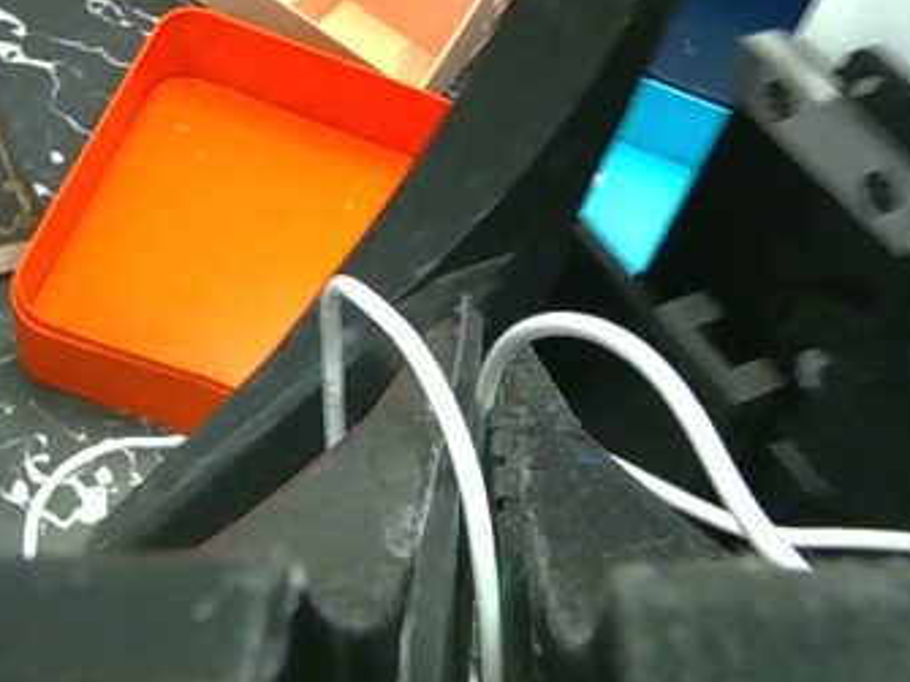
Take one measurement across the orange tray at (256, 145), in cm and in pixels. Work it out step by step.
Actual size ≈ 19.9 cm
Edges: (101, 403), (311, 51)
Apparent size = √((311 - 101)² + (403 - 51)²) = 410 px
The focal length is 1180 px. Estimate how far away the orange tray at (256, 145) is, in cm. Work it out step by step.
Distance = focal length · actual size / apparent size = 1180 · 19.9 / 410 = 57.3 cm
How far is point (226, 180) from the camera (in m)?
0.590
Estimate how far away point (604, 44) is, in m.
0.159
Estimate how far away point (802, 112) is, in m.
0.160
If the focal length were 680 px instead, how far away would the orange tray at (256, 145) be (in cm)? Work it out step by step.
Distance = focal length · actual size / apparent size = 680 · 19.9 / 410 = 33.0 cm
